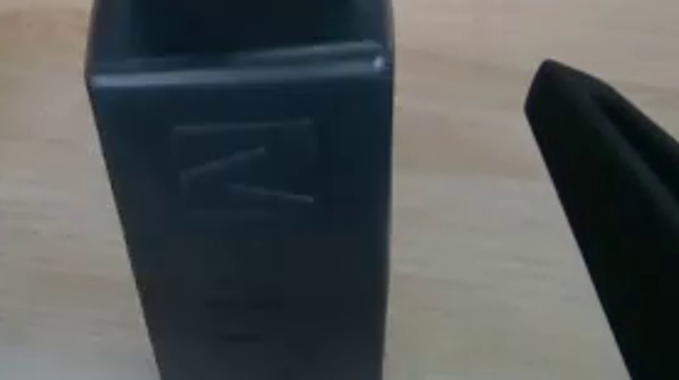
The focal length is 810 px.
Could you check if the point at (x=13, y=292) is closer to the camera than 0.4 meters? Yep.
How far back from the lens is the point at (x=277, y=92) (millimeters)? About 83 millimeters.
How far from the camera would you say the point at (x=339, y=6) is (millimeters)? About 84 millimeters.
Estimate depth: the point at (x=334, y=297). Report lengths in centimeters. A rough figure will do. About 11 centimeters.
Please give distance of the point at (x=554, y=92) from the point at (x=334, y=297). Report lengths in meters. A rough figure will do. About 0.04 meters.
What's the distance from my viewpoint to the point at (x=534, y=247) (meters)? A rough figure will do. About 0.19 meters.
